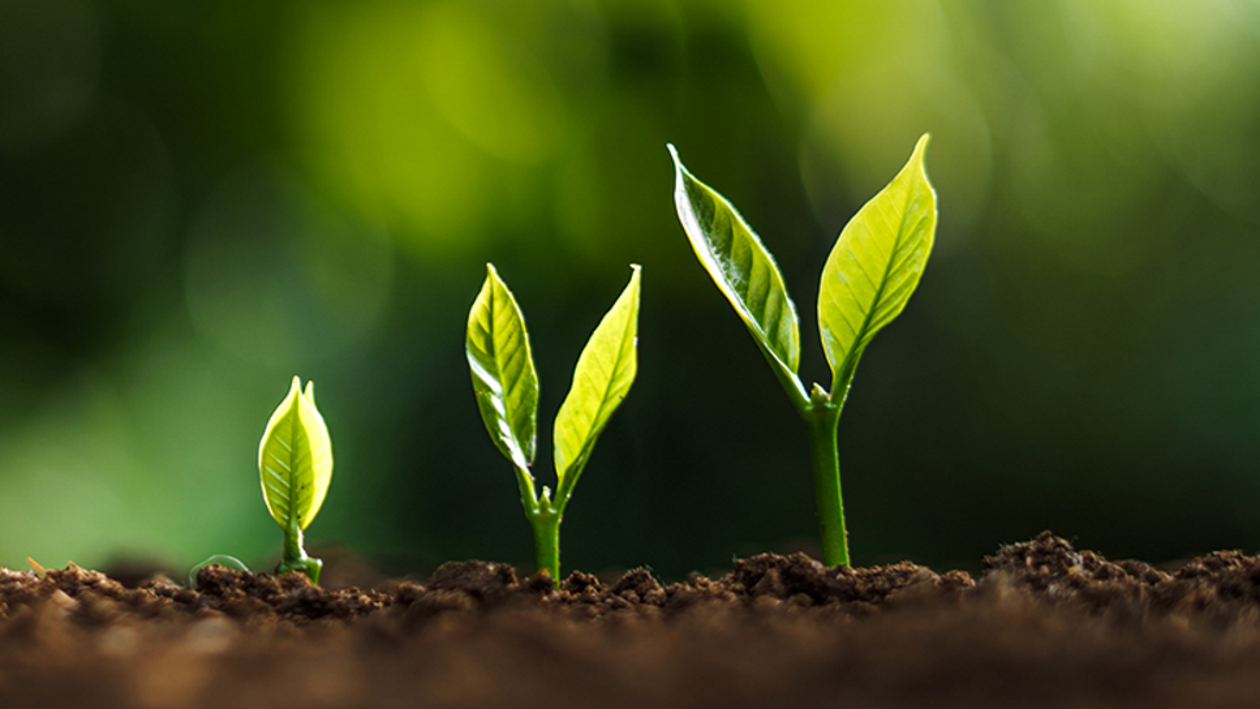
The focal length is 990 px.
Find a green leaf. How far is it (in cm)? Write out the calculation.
Location: (876, 266)
Edges: (831, 394), (925, 136)
Size in the image = √((925 - 831)² + (394 - 136)²) = 275 px
Actual size ≈ 5.0 cm
Depth = focal length × actual size / size in the image = 990 × 5.0 / 275 = 18.0 cm
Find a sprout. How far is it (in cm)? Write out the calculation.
Location: (844, 300)
Edges: (825, 562), (919, 140)
Size in the image = √((919 - 825)² + (562 - 140)²) = 432 px
Actual size ≈ 8.0 cm
Depth = focal length × actual size / size in the image = 990 × 8.0 / 432 = 18.3 cm
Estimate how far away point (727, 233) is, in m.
0.189
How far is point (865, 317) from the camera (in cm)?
18.2
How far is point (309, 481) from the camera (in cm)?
19.4
